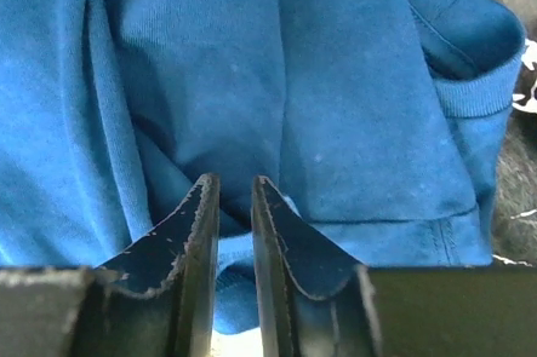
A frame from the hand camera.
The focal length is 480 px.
1. Estimate how far the blue cloth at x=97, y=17 sits to the left or right of the gripper tips.
Left 4.3 centimeters
2. What's the distance from my viewpoint to the blue cloth?
15.0 centimeters
